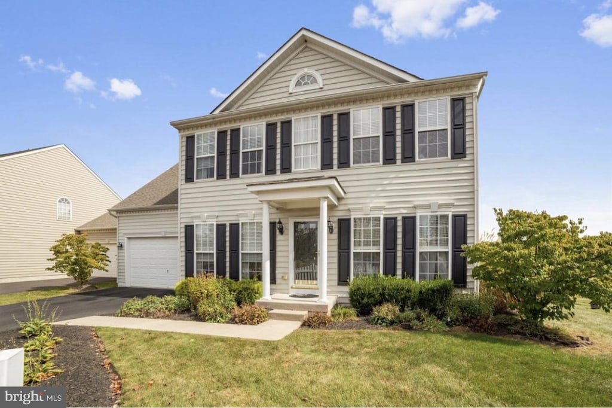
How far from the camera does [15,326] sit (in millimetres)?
7797

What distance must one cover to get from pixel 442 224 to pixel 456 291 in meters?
1.69

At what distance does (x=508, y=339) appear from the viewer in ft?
20.8

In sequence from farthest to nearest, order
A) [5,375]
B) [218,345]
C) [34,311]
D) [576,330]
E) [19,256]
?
[19,256] → [34,311] → [576,330] → [218,345] → [5,375]

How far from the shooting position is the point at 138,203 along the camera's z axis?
14.9 m

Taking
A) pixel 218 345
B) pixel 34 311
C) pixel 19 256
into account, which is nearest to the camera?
pixel 218 345

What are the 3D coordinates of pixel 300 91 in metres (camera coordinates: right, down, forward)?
(-0.19, -3.65, 10.75)

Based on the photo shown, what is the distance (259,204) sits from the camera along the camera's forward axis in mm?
10492

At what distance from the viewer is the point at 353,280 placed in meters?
8.60

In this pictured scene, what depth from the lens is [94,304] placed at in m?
10.7

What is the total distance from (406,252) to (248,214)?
4.96m

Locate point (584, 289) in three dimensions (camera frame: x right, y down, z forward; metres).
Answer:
(5.23, 1.60, 6.20)

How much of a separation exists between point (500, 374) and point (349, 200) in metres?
5.66

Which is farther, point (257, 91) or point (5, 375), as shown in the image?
point (257, 91)

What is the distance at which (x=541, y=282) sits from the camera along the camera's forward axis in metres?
6.39

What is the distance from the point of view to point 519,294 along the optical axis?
681cm

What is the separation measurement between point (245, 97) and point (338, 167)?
4.46m

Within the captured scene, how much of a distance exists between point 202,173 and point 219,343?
679 cm

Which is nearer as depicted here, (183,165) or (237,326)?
(237,326)

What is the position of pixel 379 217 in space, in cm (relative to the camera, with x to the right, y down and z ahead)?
(204, 38, 920)

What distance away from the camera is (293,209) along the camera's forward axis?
10.1 m

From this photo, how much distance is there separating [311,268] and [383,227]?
2.47 metres

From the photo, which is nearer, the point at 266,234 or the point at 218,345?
the point at 218,345
